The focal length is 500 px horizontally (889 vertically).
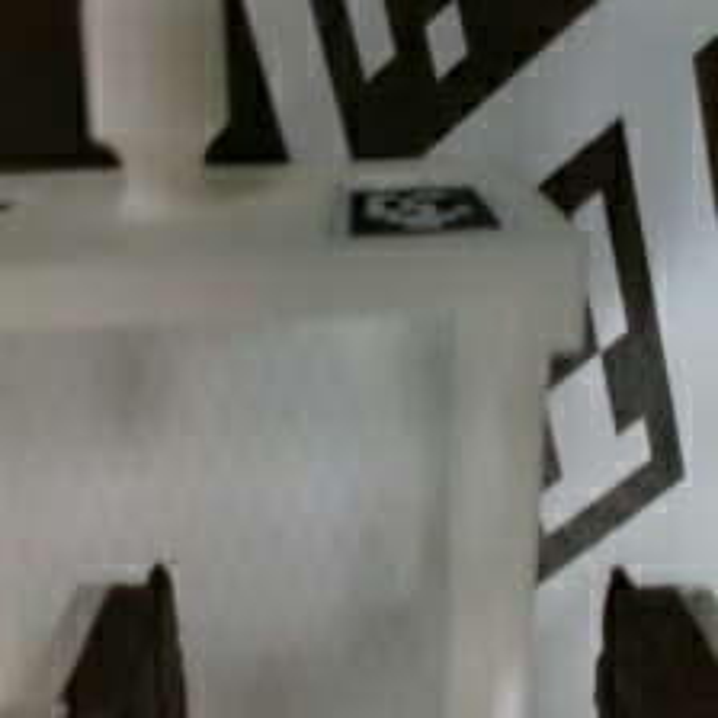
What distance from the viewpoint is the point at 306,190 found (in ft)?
0.277

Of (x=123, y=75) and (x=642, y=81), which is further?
(x=642, y=81)

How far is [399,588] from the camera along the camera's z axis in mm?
112

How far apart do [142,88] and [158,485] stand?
0.181 ft

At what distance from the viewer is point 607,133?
0.099 metres

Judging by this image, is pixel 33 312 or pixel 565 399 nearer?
pixel 33 312

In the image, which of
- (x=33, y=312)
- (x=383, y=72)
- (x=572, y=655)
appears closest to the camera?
(x=33, y=312)

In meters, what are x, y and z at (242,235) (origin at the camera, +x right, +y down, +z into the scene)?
(-0.016, -0.009, 0.066)

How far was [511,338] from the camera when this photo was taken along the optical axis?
61 millimetres

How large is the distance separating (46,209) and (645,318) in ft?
0.365

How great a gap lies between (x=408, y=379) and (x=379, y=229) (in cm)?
3.8

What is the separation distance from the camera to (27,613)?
11.2cm

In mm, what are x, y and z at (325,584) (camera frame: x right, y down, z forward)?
(-9, 29, 112)

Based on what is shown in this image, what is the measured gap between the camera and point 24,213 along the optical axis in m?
0.077

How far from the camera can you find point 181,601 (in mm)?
112

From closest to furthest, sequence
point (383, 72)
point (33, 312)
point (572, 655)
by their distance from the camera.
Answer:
point (33, 312)
point (383, 72)
point (572, 655)

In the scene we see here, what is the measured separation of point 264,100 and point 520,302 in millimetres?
58

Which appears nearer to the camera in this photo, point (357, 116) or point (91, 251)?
point (91, 251)

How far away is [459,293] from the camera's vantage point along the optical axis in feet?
0.199

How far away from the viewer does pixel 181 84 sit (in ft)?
0.225

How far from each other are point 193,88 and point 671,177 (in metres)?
0.089

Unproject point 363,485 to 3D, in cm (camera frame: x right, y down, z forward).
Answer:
(0.0, 1.6, 10.7)

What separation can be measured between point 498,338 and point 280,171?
2.02 inches
